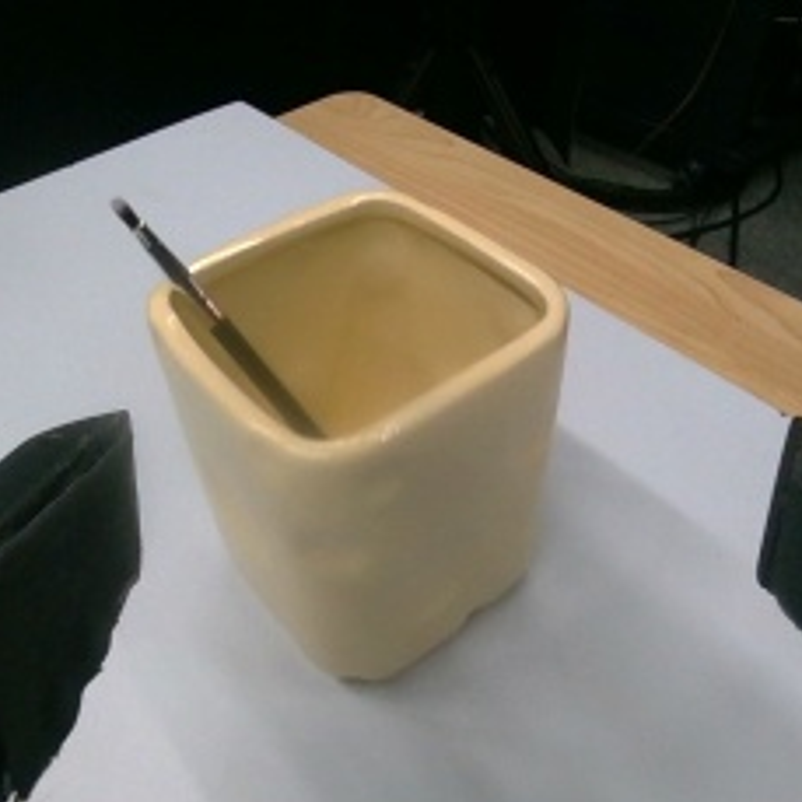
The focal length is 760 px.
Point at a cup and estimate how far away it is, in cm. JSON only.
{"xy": [386, 457], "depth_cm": 15.5}
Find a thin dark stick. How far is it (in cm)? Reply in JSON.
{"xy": [204, 306], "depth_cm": 19.2}
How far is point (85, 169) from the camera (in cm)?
46.5
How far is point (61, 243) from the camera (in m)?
0.411
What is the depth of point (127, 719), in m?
0.228
